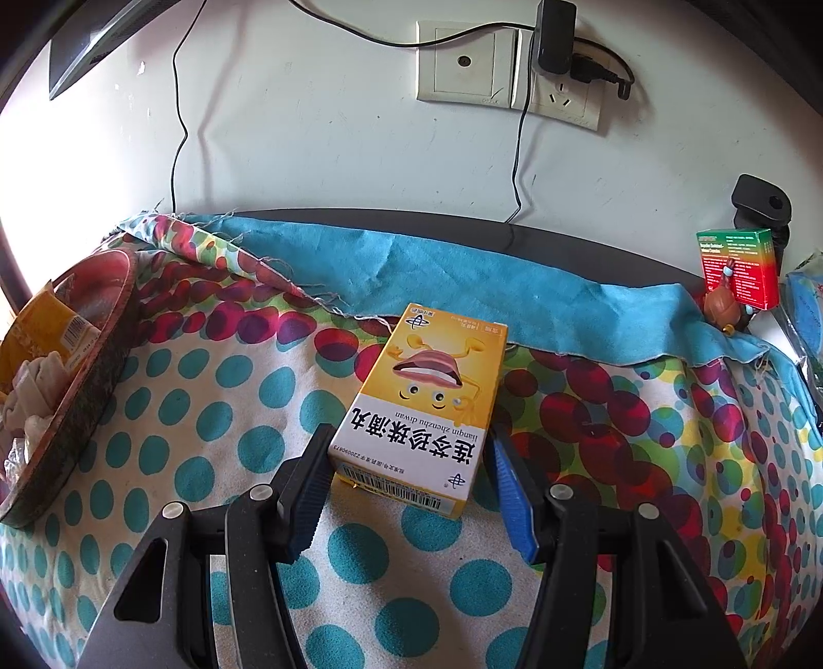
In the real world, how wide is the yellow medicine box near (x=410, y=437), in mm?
49 mm
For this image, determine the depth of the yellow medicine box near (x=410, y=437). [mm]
106 mm
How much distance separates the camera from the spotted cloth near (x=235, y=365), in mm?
166 mm
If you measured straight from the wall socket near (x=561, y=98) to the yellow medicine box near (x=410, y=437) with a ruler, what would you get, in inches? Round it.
12 in
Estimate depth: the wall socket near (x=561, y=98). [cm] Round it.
19 cm
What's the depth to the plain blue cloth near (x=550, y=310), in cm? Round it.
20 cm
